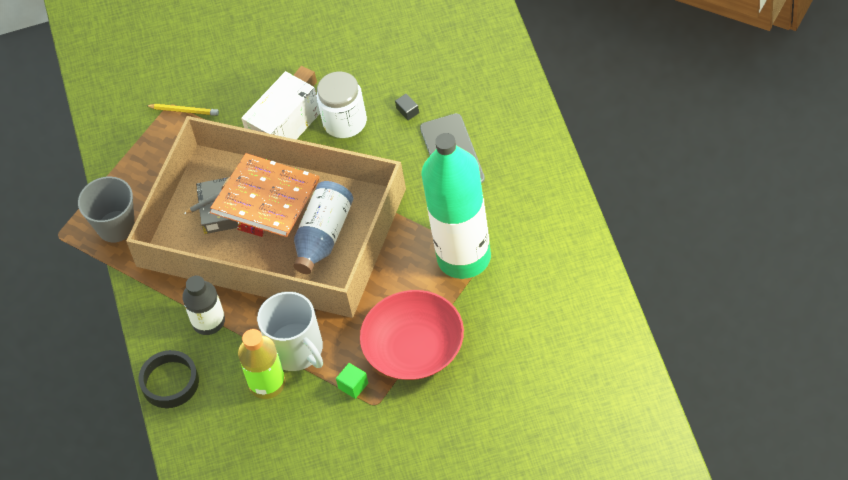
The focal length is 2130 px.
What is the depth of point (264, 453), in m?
3.270
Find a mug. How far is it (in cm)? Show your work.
Position in the image: (292, 330)
Endpoints: (279, 293), (301, 369)
Apparent size = sqrt((301 - 279)^2 + (369 - 293)^2) = 79 px
Actual size ≈ 12.4 cm
Depth = focal length * actual size / apparent size = 2130 * 12.4 / 79 = 334.3 cm
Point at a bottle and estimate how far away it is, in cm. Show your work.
Position in the image: (261, 365)
Endpoints: (243, 369), (278, 357)
Apparent size = sqrt((278 - 243)^2 + (369 - 357)^2) = 37 px
Actual size ≈ 5.6 cm
Depth = focal length * actual size / apparent size = 2130 * 5.6 / 37 = 322.4 cm
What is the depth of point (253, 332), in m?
3.232
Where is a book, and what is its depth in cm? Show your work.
Position in the image: (265, 195)
Endpoints: (227, 182), (303, 206)
Apparent size = sqrt((303 - 227)^2 + (206 - 182)^2) = 80 px
Actual size ≈ 12.9 cm
Depth = focal length * actual size / apparent size = 2130 * 12.9 / 80 = 343.5 cm
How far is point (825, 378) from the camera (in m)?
4.229
